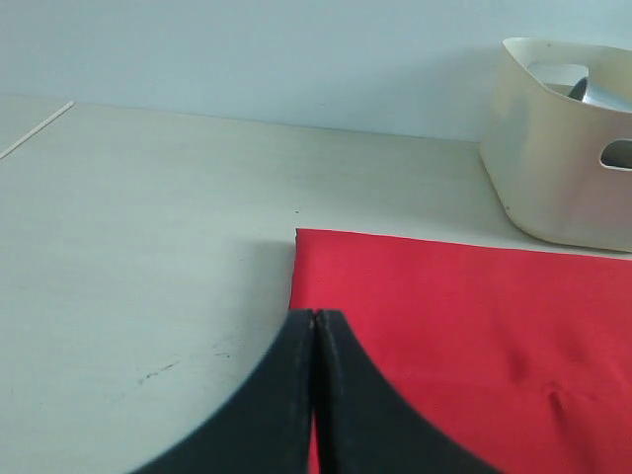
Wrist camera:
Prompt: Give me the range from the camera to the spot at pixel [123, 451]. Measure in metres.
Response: 0.280 metres

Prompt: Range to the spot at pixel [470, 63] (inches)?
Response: 24.2 inches

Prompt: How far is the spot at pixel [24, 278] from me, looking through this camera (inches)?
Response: 15.4 inches

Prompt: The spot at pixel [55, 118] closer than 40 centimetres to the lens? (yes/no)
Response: No

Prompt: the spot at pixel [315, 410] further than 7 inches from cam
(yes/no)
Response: No

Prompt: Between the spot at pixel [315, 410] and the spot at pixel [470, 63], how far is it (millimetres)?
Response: 596 millimetres

